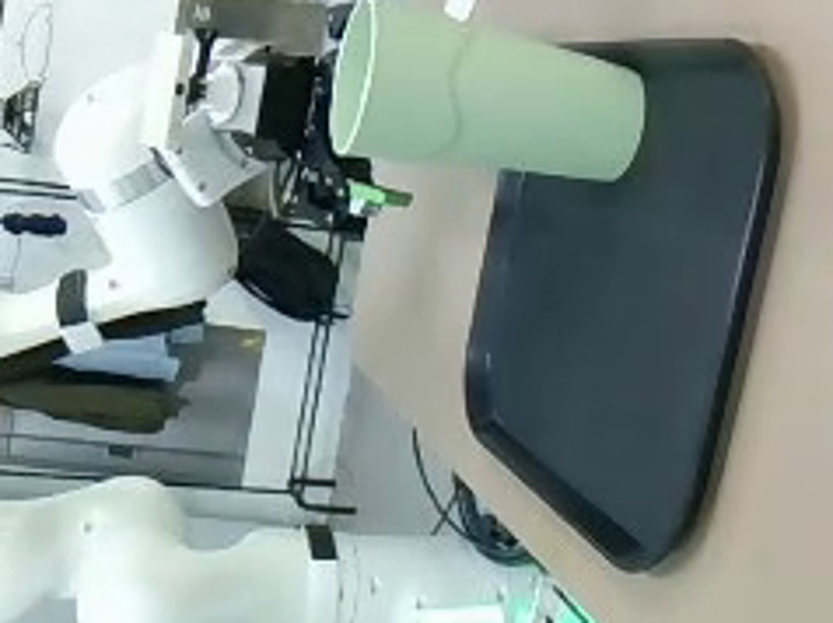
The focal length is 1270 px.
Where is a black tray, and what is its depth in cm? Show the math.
Pixel: (621, 288)
Edges: (570, 518), (665, 45)
Span in the image = √((665 - 570)² + (518 - 45)²) = 482 px
True span ≈ 26.3 cm
Distance from the camera = focal length × true span / span in the image = 1270 × 26.3 / 482 = 69.3 cm
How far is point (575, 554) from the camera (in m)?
0.709
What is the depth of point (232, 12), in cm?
415.2
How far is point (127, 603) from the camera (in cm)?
103.2
